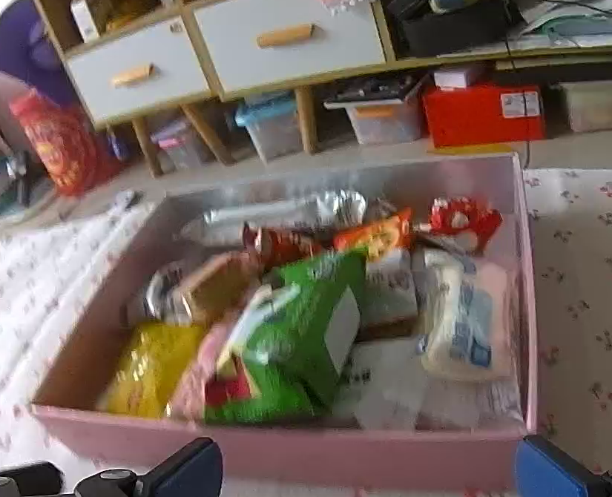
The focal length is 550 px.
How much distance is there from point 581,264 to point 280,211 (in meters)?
0.183

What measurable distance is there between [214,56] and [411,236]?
0.930 meters

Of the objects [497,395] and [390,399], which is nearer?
[497,395]

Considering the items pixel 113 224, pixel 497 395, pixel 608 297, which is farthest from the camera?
pixel 113 224

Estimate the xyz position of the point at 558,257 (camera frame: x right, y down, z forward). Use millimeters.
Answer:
(144, 3, 294)

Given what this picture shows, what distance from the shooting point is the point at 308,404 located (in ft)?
0.658

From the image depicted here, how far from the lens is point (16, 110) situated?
1.392 meters

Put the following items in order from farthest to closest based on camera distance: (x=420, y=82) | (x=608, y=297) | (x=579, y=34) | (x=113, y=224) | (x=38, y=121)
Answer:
(x=38, y=121), (x=420, y=82), (x=579, y=34), (x=113, y=224), (x=608, y=297)

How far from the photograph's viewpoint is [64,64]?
1.210 m

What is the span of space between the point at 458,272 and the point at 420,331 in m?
0.033

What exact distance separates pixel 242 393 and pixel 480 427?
93 millimetres

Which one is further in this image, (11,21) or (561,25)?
(11,21)

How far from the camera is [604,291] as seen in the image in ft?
0.863

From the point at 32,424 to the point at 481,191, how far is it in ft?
1.069

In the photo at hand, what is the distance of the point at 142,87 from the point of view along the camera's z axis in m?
1.197

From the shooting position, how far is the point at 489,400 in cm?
19.2

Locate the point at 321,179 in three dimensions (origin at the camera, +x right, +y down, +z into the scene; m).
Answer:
(0.010, -0.045, 0.359)

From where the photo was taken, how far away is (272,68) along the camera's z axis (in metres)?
1.079

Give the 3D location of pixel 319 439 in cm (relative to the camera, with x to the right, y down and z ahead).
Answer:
(0.4, 7.1, 19.9)

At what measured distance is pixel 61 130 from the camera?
1405 mm

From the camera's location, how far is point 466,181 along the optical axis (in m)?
0.327

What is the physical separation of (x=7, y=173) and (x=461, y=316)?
5.911 ft

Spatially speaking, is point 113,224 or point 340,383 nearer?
point 340,383
